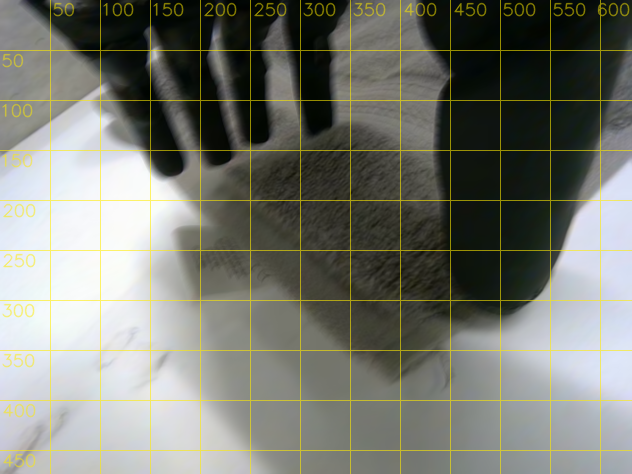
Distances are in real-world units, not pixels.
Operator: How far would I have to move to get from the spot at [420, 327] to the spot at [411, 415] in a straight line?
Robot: roughly 2.2 cm
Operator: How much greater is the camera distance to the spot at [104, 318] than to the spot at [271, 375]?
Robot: roughly 5.2 cm
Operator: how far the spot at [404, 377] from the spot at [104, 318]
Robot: roughly 12.8 cm
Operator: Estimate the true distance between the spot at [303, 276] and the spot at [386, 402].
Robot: roughly 4.7 cm
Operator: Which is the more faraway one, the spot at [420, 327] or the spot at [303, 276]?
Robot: the spot at [303, 276]
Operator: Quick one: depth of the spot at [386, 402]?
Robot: roughly 9.1 cm
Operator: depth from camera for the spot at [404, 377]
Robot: roughly 9.4 cm
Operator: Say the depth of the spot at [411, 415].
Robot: roughly 8.7 cm
